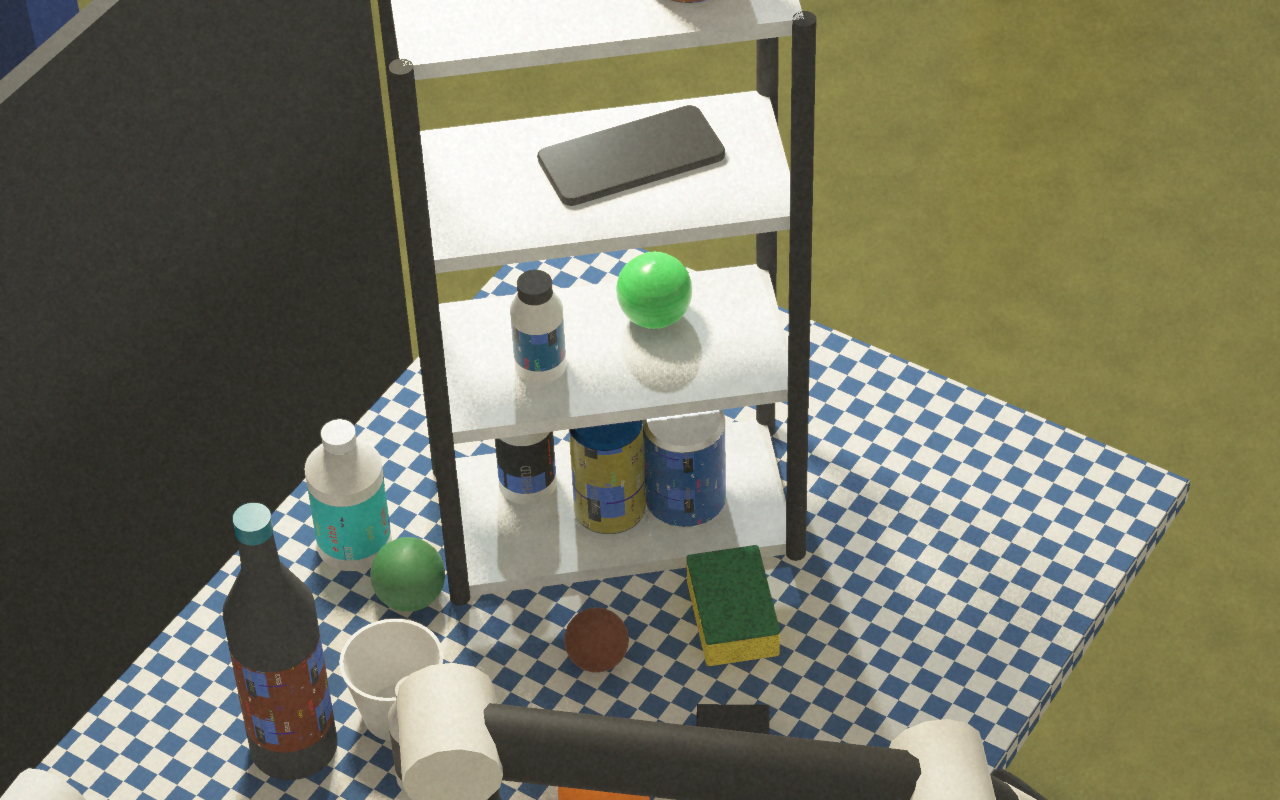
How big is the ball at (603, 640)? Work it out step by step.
True span ≈ 5.6 cm
Edges: (564, 640), (628, 640)
Span in the image = 628 - 564 = 64 px
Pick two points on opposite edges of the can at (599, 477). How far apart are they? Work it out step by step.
True span ≈ 6.5 cm
Edges: (572, 479), (644, 476)
Span in the image = √((644 - 572)² + (479 - 476)²) = 72 px
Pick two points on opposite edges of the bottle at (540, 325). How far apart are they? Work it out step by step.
True span ≈ 4.4 cm
Edges: (511, 328), (563, 324)
Span in the image = √((563 - 511)² + (328 - 324)²) = 52 px
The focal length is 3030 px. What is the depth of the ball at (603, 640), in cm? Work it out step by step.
Distance from the camera = focal length × true span / span in the image = 3030 × 5.6 / 64 = 265.1 cm
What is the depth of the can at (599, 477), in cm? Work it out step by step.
Distance from the camera = focal length × true span / span in the image = 3030 × 6.5 / 72 = 273.5 cm
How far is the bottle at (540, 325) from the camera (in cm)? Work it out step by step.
Distance from the camera = focal length × true span / span in the image = 3030 × 4.4 / 52 = 256.4 cm
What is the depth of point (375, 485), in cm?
269.3
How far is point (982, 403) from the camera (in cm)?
287.4
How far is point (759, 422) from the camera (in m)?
2.84
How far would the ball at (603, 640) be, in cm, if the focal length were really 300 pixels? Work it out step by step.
Distance from the camera = focal length × true span / span in the image = 300 × 5.6 / 64 = 26.2 cm
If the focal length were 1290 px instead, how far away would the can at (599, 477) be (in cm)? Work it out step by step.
Distance from the camera = focal length × true span / span in the image = 1290 × 6.5 / 72 = 116.5 cm
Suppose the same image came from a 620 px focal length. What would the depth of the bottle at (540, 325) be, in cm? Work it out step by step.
Distance from the camera = focal length × true span / span in the image = 620 × 4.4 / 52 = 52.5 cm
